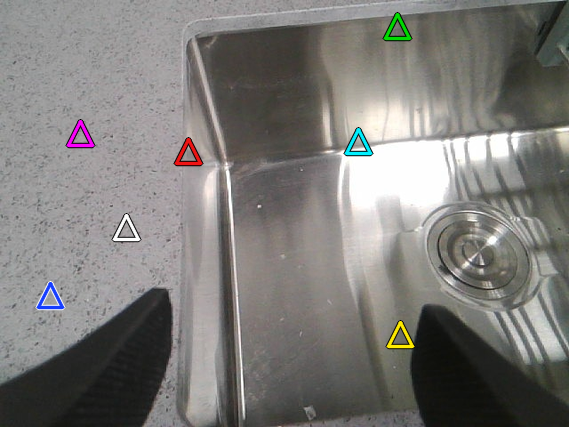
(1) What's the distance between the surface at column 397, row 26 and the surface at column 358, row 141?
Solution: Around 17.2 cm
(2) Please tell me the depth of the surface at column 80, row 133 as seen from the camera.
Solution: Around 33.3 cm
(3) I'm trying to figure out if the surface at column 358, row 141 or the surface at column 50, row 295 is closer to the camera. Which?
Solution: The surface at column 50, row 295
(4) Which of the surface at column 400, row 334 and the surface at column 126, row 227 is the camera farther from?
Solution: The surface at column 400, row 334
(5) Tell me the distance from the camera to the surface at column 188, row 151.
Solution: Around 34.1 cm
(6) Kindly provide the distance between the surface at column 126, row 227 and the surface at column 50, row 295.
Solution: Around 5.9 cm
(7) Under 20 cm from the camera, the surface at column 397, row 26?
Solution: No
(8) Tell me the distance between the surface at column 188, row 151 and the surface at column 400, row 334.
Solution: Around 29.3 cm
